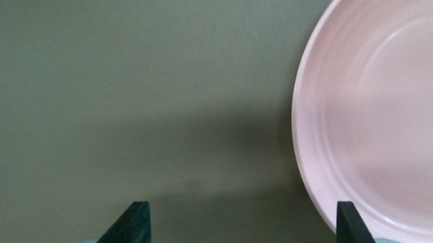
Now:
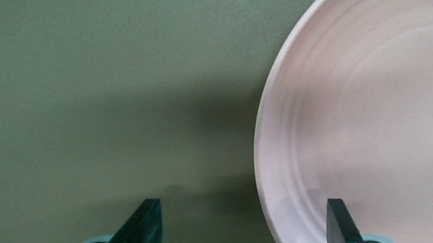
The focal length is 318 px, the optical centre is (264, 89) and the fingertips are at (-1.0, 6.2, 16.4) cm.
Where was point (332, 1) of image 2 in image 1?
out of view
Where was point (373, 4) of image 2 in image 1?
out of view
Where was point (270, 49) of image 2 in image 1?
[291, 56]
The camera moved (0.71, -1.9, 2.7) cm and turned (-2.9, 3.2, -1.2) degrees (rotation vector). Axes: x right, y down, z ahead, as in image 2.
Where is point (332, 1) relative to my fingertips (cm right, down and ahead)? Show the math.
Same point in image 1: out of view, so can't triangulate
Depth by eye ≈ 14.5 cm
Right of the camera = (x - centre x) * depth / focal length = (332 - 264) * 14.5 / 318 = 3.1 cm
Down from the camera = (y - centre y) * depth / focal length = (1 - 89) * 14.5 / 318 = -4.0 cm
Offset = (right, down, depth) - fingertips = (3.1, -4.0, 14.5) - (-1.0, 6.2, 16.4) = (4.1, -10.2, -1.9) cm
Would closing now pinch that exact spot? no
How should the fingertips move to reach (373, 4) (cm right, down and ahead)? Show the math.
Same point in image 1: out of view, so can't triangulate
Depth by eye ≈ 15.4 cm
Right of the camera = (x - centre x) * depth / focal length = (373 - 264) * 15.4 / 318 = 5.3 cm
Down from the camera = (y - centre y) * depth / focal length = (4 - 89) * 15.4 / 318 = -4.1 cm
Offset = (right, down, depth) - fingertips = (5.3, -4.1, 15.4) - (-1.0, 6.2, 16.4) = (6.3, -10.3, -1.0) cm
Would closing now pinch that exact spot? no
